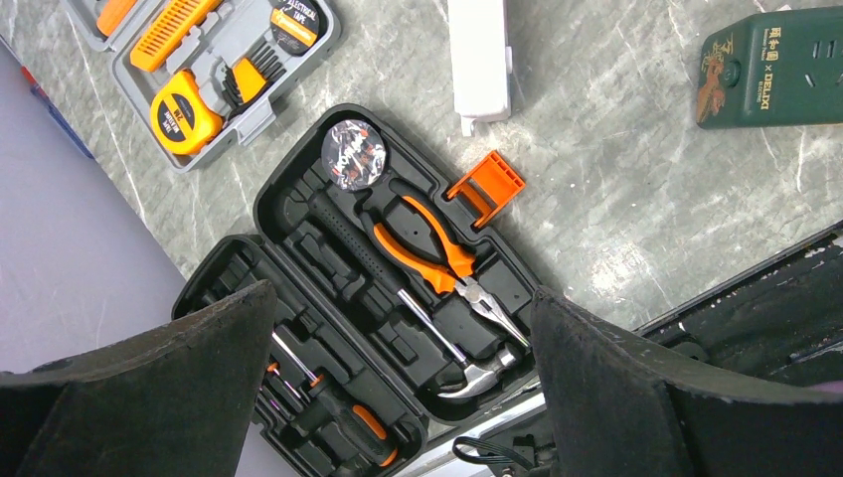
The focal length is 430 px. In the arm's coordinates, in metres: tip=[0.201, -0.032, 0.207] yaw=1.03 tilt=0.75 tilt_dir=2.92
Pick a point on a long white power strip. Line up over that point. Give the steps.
Long white power strip: at (481, 52)
Where the gripper would land: (478, 224)
Error right in the picture: about 0.006 m
Error up in the picture: about 0.104 m
Picture right, in the arm's axes = (cos(yaw), sin(yaw)) = (cos(1.03), sin(1.03)) = (0.515, 0.857)
Picture up, in the arm's axes = (-sin(yaw), cos(yaw)) = (-0.857, 0.515)
Move = error right * picture right + error up * picture up = 0.006 * (0.515, 0.857) + 0.104 * (-0.857, 0.515) = (-0.086, 0.059) m
Goal = tip + move = (0.201, -0.032) + (-0.086, 0.059) = (0.115, 0.027) m
Length of the move = sqrt((-0.086)^2 + 0.059^2) = 0.104 m
Lined up before moving (within 0.02 m)? 0.104 >= 0.02, so no
